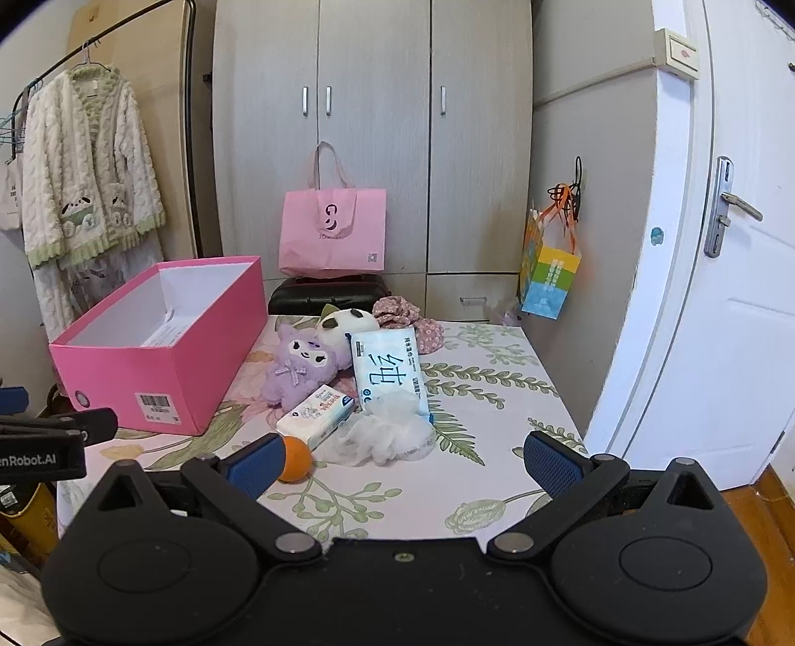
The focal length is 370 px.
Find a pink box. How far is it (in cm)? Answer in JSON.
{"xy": [158, 353], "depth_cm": 28.5}
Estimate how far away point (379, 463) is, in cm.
33.2
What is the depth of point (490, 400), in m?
0.419
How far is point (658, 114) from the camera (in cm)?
45.3
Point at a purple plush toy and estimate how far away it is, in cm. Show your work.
Position in the image: (304, 364)
Opposite edges: (273, 362), (331, 380)
Size in pixels = sqrt((331 - 273)^2 + (380 - 362)^2) = 61 px
Physical size ≈ 7.0 cm
Distance from the camera = focal length * physical size / size in pixels = 370 * 7.0 / 61 = 42.5 cm
